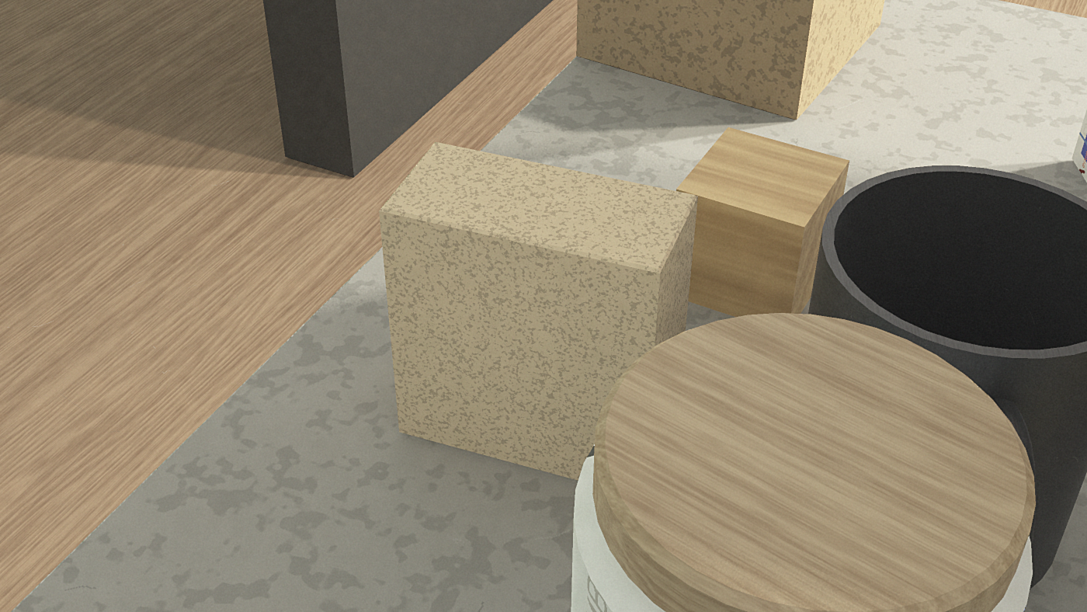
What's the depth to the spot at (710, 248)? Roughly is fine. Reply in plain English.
45 cm from the camera.

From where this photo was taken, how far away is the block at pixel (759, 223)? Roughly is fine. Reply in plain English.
Roughly 43 cm from the viewpoint.

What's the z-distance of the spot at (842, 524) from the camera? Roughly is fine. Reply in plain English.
Somewhere near 23 cm.

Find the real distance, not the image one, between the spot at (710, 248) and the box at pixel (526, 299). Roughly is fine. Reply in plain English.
My estimate is 11 cm.

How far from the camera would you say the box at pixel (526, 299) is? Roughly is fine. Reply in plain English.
Roughly 36 cm from the viewpoint.

